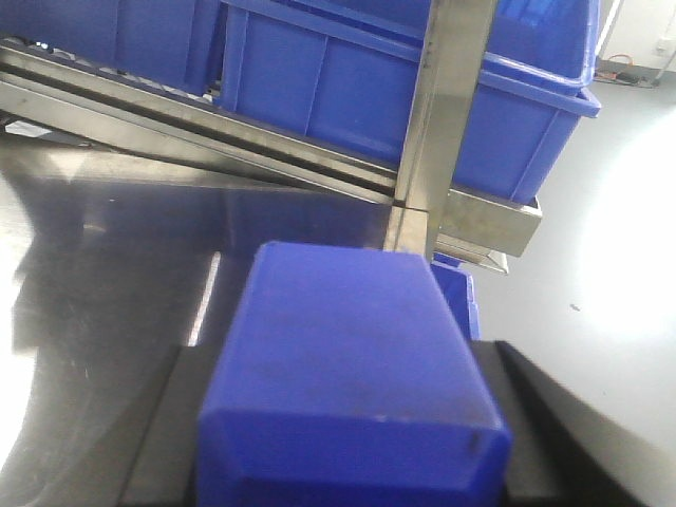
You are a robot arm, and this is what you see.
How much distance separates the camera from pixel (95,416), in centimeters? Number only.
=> 35.4
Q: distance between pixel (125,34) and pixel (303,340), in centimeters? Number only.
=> 75.4
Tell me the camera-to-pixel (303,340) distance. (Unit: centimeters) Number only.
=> 8.5
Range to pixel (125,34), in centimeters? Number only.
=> 72.0
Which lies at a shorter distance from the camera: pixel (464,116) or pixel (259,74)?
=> pixel (464,116)
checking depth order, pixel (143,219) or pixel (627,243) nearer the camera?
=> pixel (143,219)
